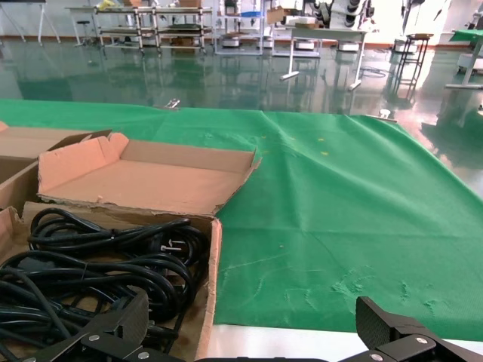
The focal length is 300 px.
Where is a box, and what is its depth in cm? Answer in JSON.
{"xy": [23, 143], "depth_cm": 54.6}
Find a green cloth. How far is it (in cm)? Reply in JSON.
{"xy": [348, 213], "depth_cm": 38.5}
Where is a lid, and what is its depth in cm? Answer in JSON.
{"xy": [116, 170], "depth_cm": 45.9}
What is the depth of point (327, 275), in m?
0.300
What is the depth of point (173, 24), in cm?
439.2
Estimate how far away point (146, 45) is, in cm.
468.9
